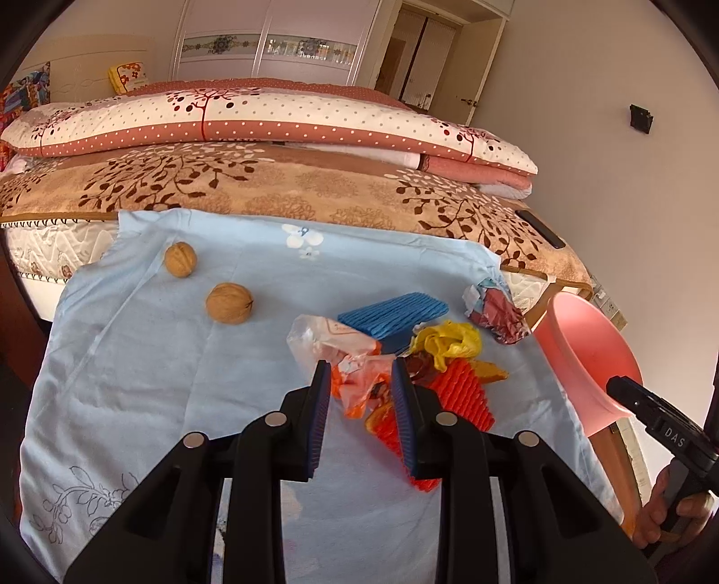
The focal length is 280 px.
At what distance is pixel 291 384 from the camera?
18.7 centimetres

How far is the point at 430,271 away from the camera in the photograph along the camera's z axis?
338 millimetres

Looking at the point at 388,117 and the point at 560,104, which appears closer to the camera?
the point at 388,117

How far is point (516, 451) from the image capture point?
2.40 inches

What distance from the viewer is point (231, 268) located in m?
0.255

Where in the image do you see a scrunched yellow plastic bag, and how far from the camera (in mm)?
(450, 344), 186 mm

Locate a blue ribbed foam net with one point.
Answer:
(396,310)

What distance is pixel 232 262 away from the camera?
261mm

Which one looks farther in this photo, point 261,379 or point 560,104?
point 560,104

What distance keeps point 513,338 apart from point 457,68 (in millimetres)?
3282

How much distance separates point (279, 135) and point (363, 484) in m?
0.595

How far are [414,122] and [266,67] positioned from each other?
2198 mm

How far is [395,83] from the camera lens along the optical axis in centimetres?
264.7

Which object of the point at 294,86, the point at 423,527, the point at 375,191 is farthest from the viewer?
the point at 294,86

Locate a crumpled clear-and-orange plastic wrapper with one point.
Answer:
(342, 355)

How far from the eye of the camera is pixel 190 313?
203 mm

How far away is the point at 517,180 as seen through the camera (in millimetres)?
640

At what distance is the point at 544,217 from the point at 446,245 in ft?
5.121

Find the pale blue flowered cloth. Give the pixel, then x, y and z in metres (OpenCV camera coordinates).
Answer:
(135, 382), at (-0.163, 0.062, 0.144)

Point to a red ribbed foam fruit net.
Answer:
(463, 395)

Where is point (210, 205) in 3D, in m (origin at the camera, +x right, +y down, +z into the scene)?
(-0.210, -0.127, 0.332)

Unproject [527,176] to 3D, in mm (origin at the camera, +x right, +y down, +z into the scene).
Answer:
(477, -343, 631)

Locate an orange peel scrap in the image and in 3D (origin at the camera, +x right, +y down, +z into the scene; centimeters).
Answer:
(492, 372), at (11.6, 6.7, 21.8)
